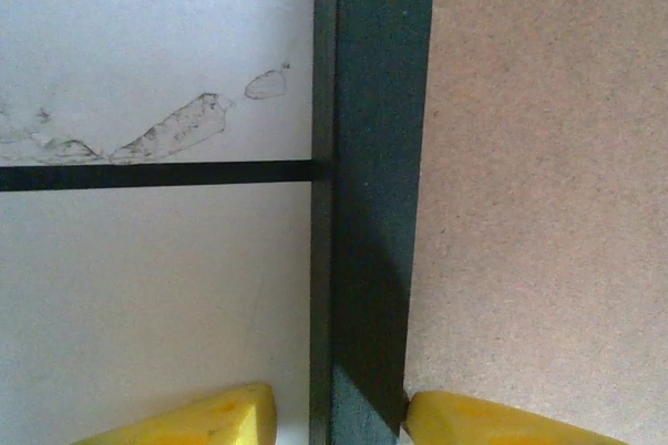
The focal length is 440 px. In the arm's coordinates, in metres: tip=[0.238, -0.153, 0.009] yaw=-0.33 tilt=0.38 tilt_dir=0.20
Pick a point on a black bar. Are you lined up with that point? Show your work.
Black bar: pixel (68, 176)
Spot straight below the gripper: (348, 404)
Gap right in the picture ≈ -0.047 m
Gap up in the picture ≈ 0.051 m
Picture right, in the arm's axes = (cos(yaw), sin(yaw)) = (cos(-0.33), sin(-0.33)) = (0.946, -0.324)
Picture up, in the arm's axes = (-sin(yaw), cos(yaw)) = (0.324, 0.946)
Move = gap right × picture right + gap up × picture up = -0.047 × (0.946, -0.324) + 0.051 × (0.324, 0.946) = (-0.028, 0.063) m
Goal = tip + move = (0.238, -0.153) + (-0.028, 0.063) = (0.210, -0.090) m
Distance to move = √((-0.028)² + 0.063²) = 0.069 m
Lined up (within 0.02 m)? 0.069 ≥ 0.02, so no
